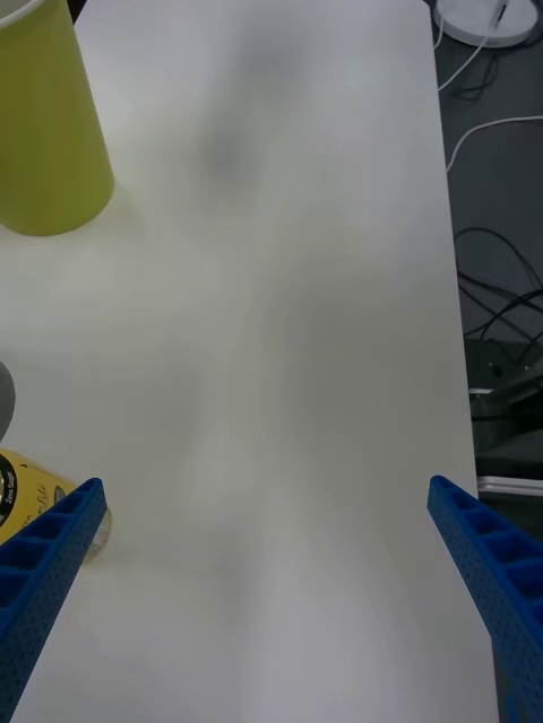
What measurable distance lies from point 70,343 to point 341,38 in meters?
0.661

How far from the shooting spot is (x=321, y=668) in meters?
0.347

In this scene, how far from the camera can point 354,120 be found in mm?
636

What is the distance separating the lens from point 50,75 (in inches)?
15.77

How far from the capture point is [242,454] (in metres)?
0.421

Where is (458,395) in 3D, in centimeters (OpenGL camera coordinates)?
(19.1, -3.3, -44.8)

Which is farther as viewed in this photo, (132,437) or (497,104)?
(497,104)

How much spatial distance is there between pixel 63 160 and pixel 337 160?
1.121 ft

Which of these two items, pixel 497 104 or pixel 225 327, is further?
pixel 497 104

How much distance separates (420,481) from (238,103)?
58.3 centimetres

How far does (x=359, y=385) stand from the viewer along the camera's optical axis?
0.453 meters

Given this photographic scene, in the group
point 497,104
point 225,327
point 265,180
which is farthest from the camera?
point 497,104

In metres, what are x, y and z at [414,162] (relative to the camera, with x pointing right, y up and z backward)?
(0.196, 0.273, -0.597)

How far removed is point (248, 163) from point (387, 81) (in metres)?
0.276

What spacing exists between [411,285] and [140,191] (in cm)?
36.2

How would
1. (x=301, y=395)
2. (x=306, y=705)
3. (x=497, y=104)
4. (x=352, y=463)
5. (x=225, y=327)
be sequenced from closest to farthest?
(x=306, y=705) → (x=352, y=463) → (x=301, y=395) → (x=225, y=327) → (x=497, y=104)

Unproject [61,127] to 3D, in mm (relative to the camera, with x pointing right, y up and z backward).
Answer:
(-209, 238, -441)

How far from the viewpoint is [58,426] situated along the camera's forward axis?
0.434m

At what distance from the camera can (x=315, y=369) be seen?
46.0 centimetres

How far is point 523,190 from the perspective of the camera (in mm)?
1594

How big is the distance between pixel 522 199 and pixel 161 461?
1.675m

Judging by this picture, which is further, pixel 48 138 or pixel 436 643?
pixel 48 138

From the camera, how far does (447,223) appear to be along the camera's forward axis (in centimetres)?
55.0
